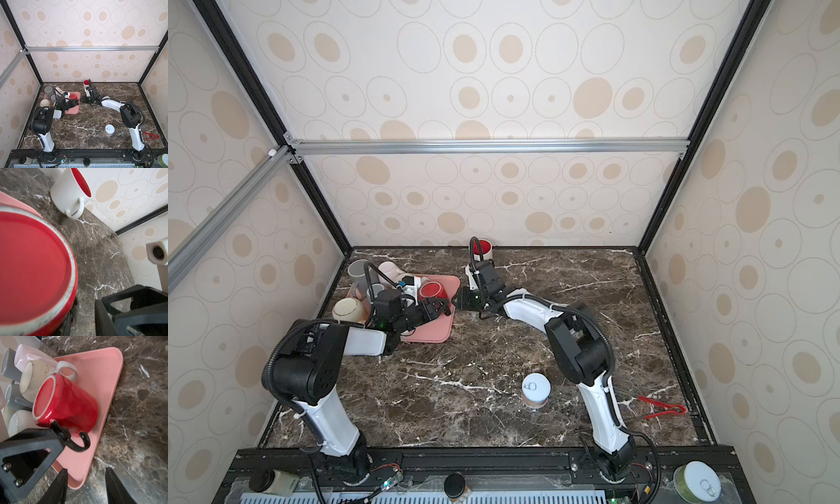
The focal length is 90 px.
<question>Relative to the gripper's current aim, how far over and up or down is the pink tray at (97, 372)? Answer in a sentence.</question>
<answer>Correction is 2.6 centimetres right and 8.0 centimetres up.</answer>
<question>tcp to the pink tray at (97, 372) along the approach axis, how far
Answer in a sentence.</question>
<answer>That'd be 15.9 centimetres.</answer>
